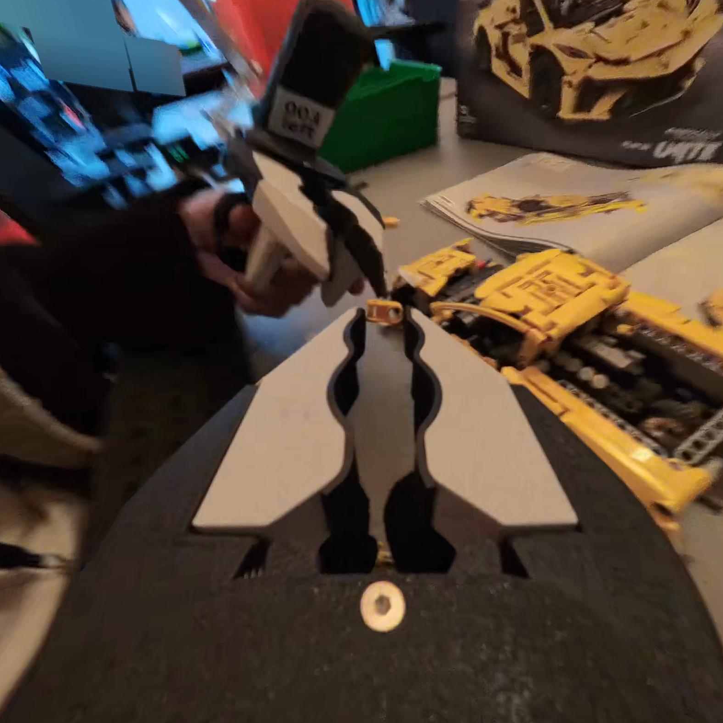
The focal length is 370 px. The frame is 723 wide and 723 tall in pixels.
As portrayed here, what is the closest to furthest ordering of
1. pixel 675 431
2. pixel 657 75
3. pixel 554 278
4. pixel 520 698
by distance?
pixel 520 698 < pixel 675 431 < pixel 554 278 < pixel 657 75

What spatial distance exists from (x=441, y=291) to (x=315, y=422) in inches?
8.30

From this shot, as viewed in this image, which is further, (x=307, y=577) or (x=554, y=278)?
(x=554, y=278)

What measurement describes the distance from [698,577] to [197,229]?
36.2 cm

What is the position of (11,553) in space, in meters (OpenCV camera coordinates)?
(-0.184, 0.101, 0.215)

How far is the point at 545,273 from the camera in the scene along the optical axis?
0.699ft

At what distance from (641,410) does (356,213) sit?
186mm

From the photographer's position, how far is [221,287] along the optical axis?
341mm

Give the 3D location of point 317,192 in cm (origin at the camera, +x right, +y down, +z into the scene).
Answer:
(-2.7, -10.9, 23.7)

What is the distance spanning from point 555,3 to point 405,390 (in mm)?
482

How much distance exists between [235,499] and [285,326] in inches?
11.48

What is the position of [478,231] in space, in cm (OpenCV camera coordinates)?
(12.3, -13.8, 37.7)

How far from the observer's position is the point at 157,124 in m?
1.385

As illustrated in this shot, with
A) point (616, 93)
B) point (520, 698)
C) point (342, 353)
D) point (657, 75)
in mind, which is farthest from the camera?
point (616, 93)

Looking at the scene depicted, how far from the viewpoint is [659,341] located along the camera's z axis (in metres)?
0.188

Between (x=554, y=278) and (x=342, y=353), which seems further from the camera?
(x=554, y=278)

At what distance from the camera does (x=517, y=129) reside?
504 millimetres

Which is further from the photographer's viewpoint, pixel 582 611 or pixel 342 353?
pixel 342 353

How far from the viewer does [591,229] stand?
29.3 cm

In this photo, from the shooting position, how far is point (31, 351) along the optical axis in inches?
10.16

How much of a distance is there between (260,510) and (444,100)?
37.26 inches

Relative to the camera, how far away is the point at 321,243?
0.522ft

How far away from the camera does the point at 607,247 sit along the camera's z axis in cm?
27.8
